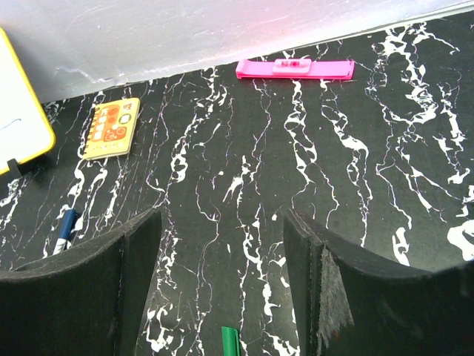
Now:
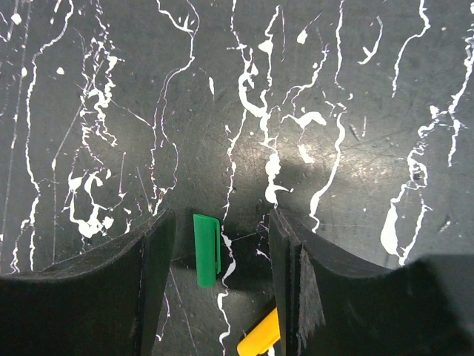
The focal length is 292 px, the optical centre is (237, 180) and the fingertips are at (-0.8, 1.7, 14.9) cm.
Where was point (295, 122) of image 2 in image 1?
[276, 264]
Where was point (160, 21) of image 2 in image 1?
[200, 217]
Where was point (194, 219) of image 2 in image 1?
[222, 329]
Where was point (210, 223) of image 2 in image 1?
[231, 331]
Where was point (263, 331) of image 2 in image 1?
out of view
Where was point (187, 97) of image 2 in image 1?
[215, 256]
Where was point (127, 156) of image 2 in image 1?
[182, 294]
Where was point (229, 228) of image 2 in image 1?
[244, 336]
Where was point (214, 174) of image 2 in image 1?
[233, 300]
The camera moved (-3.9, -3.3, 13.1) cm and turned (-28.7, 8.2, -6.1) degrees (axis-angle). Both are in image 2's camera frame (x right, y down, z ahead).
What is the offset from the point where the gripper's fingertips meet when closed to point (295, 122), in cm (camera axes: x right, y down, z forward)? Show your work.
In image 1: (276, 264)
Lens distortion: small
Corrected for the turn = (276, 264) rotated by (28.7, -8.2, 6.1) degrees = (232, 116)
Parallax in x = 232 - 295 = -63 px
Pixels from centre = 232 - 237 = -5 px
Depth = (focal length · move right - pixels from centre · move ahead) / parallax = (292 · (-3.9) - (-5) · 13.1) / (-63) = (-1138.8 - (-65.5)) / (-63) = -1073.3 / (-63) = 17.0 cm
Right of the camera = (x - centre x) · depth / focal length = (295 - 237) · 17.0 / 292 = 3.4 cm
Down from the camera = (y - centre y) · depth / focal length = (122 - 180) · 17.0 / 292 = -3.4 cm
From the fingertips = (right, down, depth) - fingertips = (3.4, -3.4, 17.0) - (-0.8, 1.7, 14.9) = (4.2, -5.1, 2.1) cm
Would the fingertips close on that exact spot? no
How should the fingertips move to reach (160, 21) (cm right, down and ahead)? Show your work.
In image 1: (200, 217)
Lens distortion: small
Corrected for the turn = (200, 217) rotated by (28.7, -8.2, 6.1) degrees = (156, 57)
Parallax in y = 57 - 21 = 36 px
Pixels from centre = 57 - 180 = -123 px
Depth = (focal length · move down - pixels from centre · move ahead) / parallax = (292 · (-3.3) - (-123) · 13.1) / 36 = (-963.6 - (-1611.3)) / 36 = 647.7 / 36 = 18.0 cm
Right of the camera ≈ -4.8 cm
Down from the camera ≈ -10.0 cm
From the fingertips = (right, down, depth) - fingertips = (-4.8, -10.0, 18.0) - (-0.8, 1.7, 14.9) = (-4.0, -11.7, 3.1) cm
Would the fingertips close on that exact spot? no
